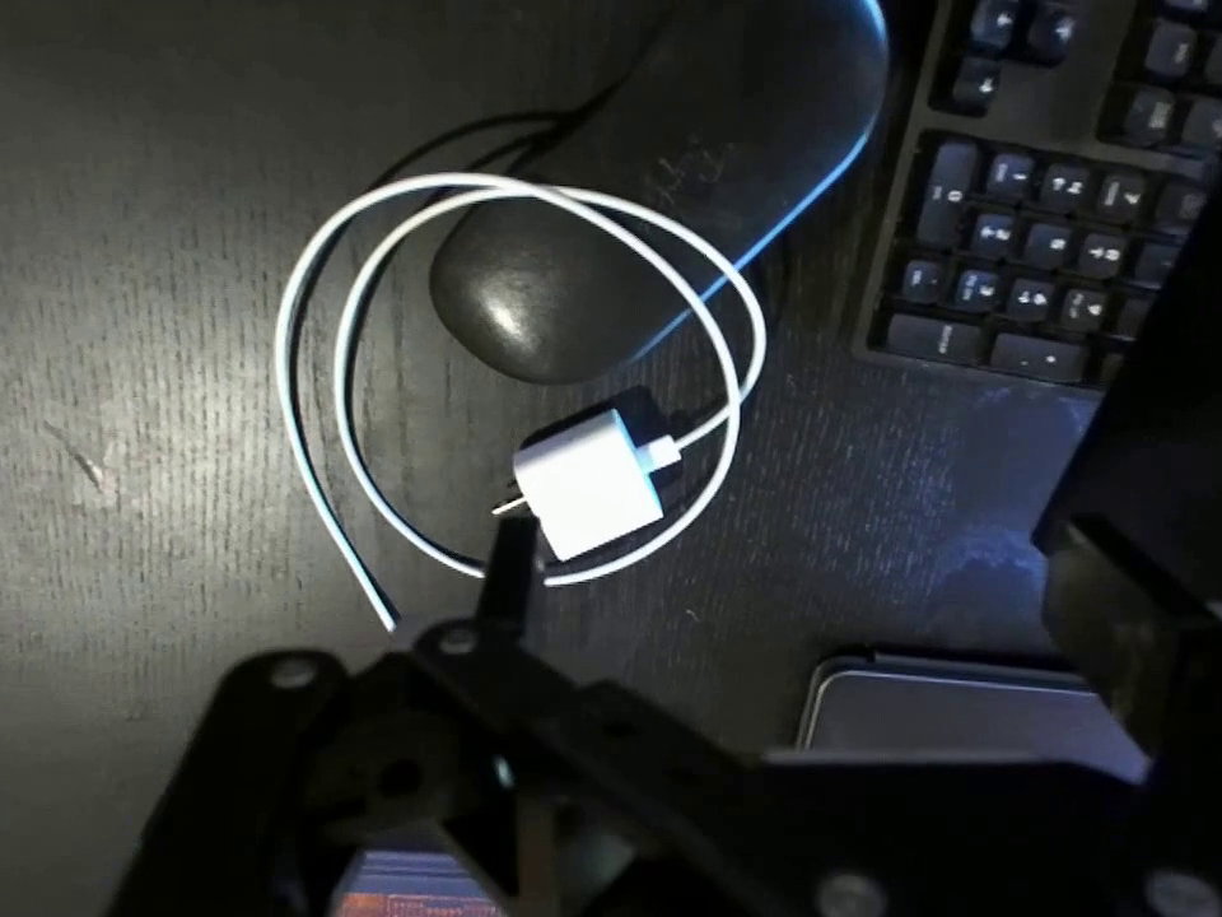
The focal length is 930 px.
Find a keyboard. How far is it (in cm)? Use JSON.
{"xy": [1059, 131], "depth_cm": 30.0}
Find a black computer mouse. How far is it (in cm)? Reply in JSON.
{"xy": [726, 135], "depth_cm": 28.7}
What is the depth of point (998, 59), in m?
0.293
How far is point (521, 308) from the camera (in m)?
0.301
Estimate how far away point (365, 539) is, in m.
0.365
